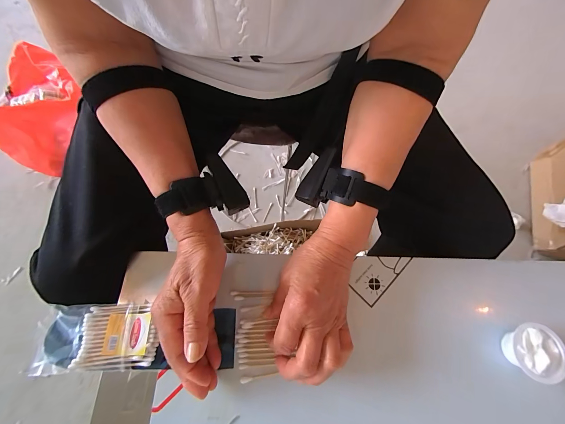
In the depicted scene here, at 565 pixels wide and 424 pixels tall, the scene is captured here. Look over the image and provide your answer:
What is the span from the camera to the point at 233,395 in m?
0.270

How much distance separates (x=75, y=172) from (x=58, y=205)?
40mm

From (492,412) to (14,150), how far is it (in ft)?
3.766

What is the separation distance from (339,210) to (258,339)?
16.5 cm

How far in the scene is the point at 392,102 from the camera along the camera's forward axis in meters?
0.244

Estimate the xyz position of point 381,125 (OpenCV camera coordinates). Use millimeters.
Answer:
(94, -82, 252)

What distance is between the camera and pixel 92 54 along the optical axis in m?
0.224

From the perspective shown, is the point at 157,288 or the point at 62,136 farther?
the point at 62,136

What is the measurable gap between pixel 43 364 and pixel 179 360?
6.25 inches

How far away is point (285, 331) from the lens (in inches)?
9.66

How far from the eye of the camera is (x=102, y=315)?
0.935ft

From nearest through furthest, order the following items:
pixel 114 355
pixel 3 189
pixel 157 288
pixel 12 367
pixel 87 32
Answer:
pixel 87 32 → pixel 114 355 → pixel 157 288 → pixel 12 367 → pixel 3 189

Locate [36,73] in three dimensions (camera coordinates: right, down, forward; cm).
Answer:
(-81.9, -46.1, 88.8)

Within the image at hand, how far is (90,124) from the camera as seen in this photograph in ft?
0.977

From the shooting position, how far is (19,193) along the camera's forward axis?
80.8 centimetres

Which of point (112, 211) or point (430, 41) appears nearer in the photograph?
point (430, 41)

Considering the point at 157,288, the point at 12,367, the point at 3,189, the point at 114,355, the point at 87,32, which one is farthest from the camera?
the point at 3,189

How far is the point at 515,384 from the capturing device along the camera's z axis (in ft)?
0.942

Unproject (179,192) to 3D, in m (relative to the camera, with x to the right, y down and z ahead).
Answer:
(-0.099, -0.019, 0.258)

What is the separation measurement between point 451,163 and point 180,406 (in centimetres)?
44.0

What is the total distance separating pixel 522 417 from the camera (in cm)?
27.3

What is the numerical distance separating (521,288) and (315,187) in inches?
11.22

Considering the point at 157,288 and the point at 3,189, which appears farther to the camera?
the point at 3,189
